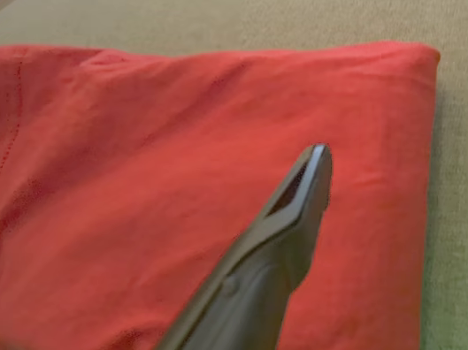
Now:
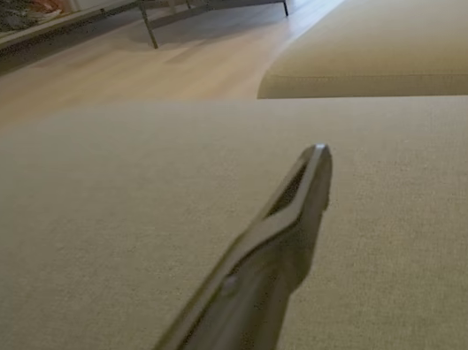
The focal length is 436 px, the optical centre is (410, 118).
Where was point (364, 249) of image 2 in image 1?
out of view
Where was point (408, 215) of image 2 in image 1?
out of view
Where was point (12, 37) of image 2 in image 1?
out of view
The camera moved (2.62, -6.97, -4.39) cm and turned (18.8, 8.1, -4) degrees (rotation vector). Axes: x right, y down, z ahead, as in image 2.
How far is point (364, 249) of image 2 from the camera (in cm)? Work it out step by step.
In image 1: out of view, so can't triangulate
Estimated depth ≈ 27.7 cm
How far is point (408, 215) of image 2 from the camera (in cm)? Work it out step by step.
In image 1: out of view, so can't triangulate
Estimated depth ≈ 30.0 cm
